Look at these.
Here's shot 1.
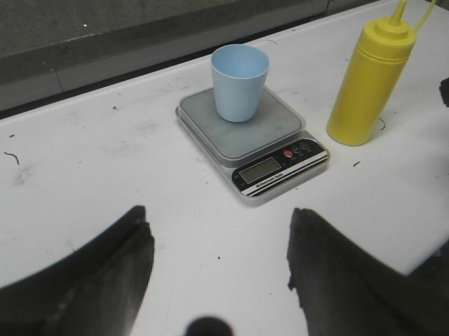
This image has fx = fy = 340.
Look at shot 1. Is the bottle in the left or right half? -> right
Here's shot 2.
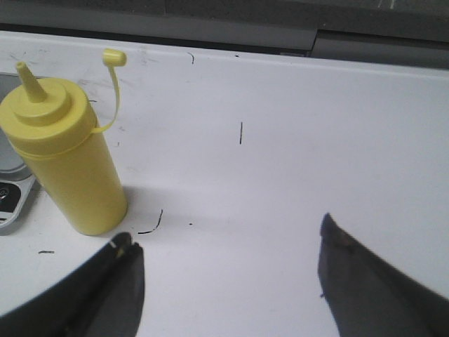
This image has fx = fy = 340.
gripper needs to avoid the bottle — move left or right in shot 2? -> right
